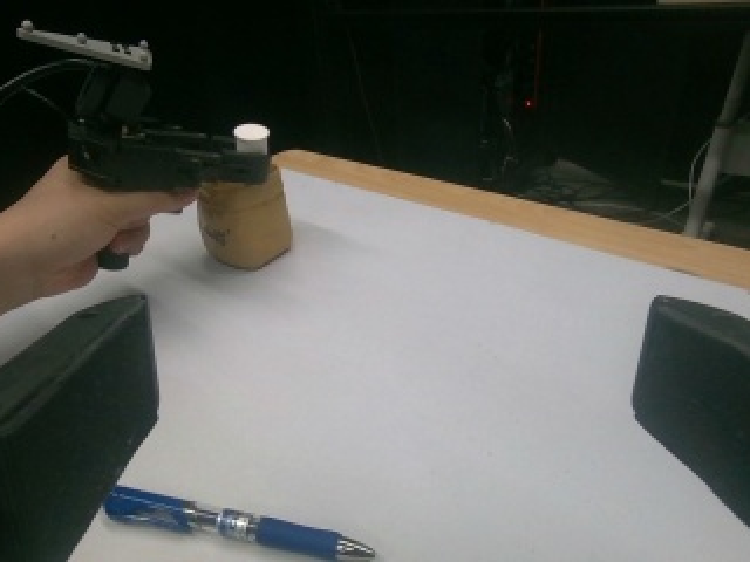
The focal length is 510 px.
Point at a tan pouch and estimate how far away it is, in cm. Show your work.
Position in the image: (244, 228)
Endpoints: (201, 235), (287, 209)
Span in pixels = sqrt((287 - 201)^2 + (235 - 209)^2) = 90 px
Actual span: about 7.7 cm
Depth = focal length * actual span / span in pixels = 510 * 7.7 / 90 = 43.6 cm
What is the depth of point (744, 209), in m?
1.70
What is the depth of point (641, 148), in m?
1.67
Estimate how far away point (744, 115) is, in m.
1.59
